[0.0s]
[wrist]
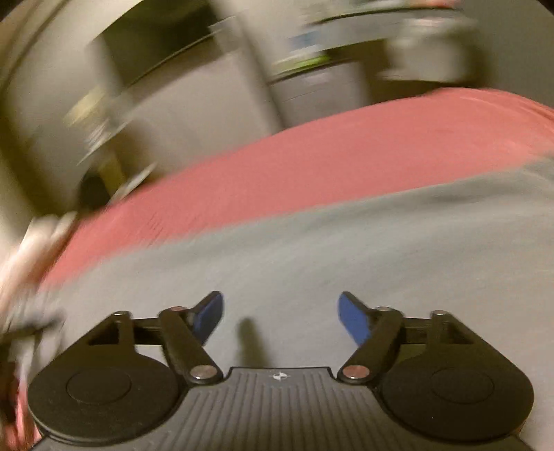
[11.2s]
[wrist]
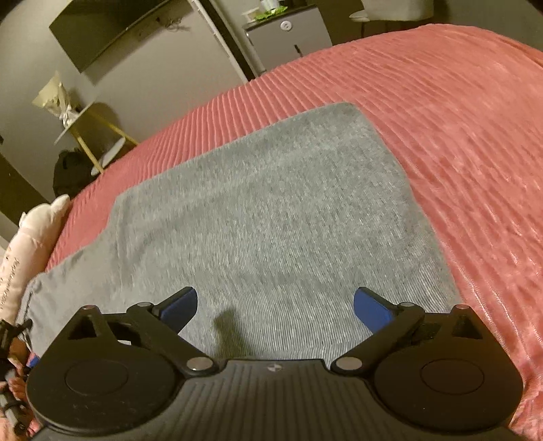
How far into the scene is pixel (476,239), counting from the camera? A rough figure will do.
13 centimetres
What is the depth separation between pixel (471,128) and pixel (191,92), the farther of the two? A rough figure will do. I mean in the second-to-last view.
145 centimetres
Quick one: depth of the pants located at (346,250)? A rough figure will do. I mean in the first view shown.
20 centimetres
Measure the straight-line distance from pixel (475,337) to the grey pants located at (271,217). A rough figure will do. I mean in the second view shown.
16 centimetres
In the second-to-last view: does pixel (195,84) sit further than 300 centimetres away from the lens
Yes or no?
No
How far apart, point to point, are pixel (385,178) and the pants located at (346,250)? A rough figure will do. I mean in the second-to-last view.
12 centimetres
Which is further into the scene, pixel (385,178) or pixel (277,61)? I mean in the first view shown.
Pixel (277,61)
